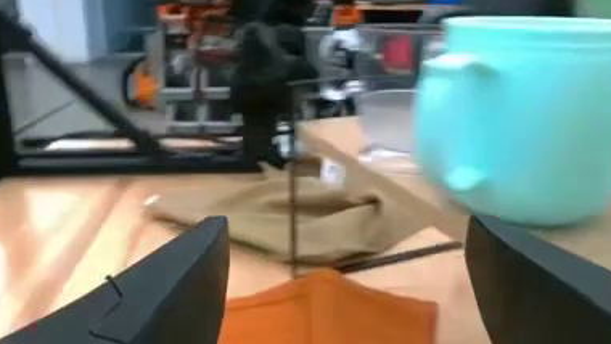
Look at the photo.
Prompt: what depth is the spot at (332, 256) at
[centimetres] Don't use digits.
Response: fifty centimetres

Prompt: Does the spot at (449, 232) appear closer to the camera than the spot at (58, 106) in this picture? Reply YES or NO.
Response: YES

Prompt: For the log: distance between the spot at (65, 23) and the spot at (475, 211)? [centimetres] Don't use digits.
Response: five hundred sixty-two centimetres

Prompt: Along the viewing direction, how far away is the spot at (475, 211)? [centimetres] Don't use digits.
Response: twenty-five centimetres

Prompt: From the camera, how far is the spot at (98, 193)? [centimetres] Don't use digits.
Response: sixty-six centimetres

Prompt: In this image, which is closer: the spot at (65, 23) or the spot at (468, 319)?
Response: the spot at (468, 319)

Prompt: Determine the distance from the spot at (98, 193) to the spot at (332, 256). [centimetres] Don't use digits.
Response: thirty-four centimetres

